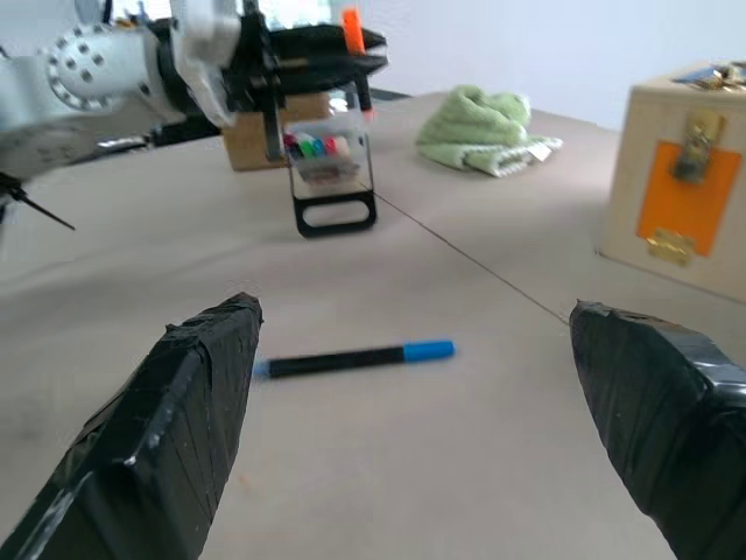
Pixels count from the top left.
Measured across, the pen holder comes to 79 millimeters.
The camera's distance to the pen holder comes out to 435 millimeters.
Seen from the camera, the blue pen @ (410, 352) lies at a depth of 291 millimeters.
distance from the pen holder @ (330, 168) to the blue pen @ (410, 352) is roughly 218 millimeters
